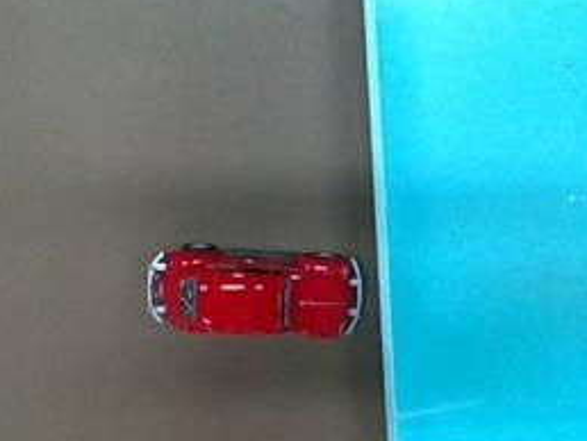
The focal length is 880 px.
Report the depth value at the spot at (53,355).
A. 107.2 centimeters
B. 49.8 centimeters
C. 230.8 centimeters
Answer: B
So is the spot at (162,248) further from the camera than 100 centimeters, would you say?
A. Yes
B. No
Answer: B
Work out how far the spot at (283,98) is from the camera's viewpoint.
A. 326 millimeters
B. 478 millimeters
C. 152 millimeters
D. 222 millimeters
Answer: B
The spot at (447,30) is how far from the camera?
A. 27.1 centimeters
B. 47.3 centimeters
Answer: B
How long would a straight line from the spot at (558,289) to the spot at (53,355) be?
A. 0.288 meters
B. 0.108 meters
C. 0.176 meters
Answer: A
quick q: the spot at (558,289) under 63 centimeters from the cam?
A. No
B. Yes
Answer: B
